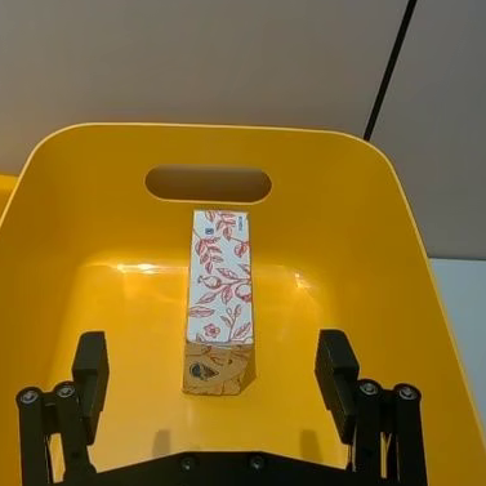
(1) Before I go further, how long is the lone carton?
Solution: 0.115 metres
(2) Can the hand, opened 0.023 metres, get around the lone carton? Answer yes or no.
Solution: no
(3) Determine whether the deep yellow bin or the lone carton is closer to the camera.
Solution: the lone carton
